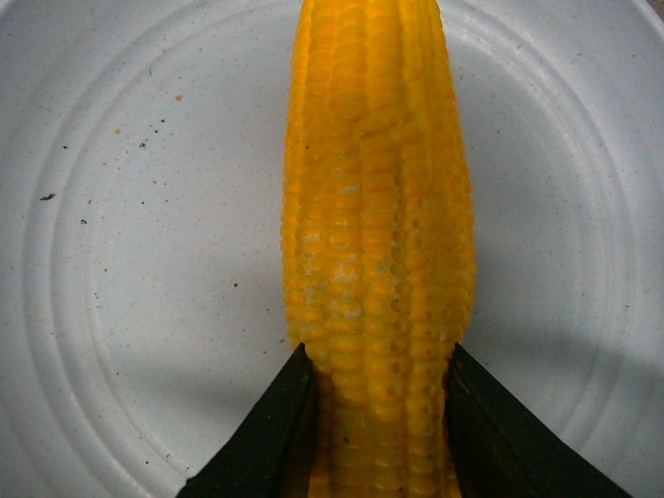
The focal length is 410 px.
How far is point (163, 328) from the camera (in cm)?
12.4
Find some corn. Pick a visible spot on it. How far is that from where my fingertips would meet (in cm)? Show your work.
Where the fingertips would meet: at (365, 346), depth ≈ 10.0 cm
Corn: at (379, 249), depth ≈ 7.9 cm
Ahead = object depth - fingertip depth = 7.9 - 10.0 = -2.1 cm
Right of the fingertips ≈ 0.1 cm
Down from the fingertips ≈ -2.3 cm
Straight-line distance = √(ahead² + right² + down²) = √((-2.1)² + 0.1² + (-2.3)²) = 3.1 cm
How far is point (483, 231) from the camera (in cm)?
13.1
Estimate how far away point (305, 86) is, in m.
0.088
